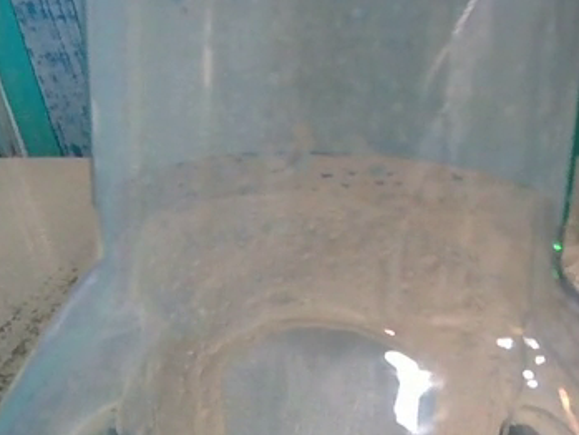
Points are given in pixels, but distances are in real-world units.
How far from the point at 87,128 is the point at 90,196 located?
18.8 cm

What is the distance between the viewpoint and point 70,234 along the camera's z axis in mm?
599

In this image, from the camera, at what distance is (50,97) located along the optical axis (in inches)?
32.02

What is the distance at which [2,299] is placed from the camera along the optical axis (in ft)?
1.69

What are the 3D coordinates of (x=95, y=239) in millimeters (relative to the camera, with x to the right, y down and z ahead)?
(-173, 20, 583)

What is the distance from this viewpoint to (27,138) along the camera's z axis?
0.85 meters

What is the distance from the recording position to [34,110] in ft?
2.72

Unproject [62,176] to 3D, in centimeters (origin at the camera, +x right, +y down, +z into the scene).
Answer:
(-25.0, -4.4, 71.9)

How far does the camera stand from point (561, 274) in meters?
0.46

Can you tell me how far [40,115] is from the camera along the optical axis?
0.83 meters

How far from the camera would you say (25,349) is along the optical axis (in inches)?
17.95

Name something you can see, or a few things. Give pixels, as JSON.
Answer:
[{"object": "clear bottle", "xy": [337, 249]}]
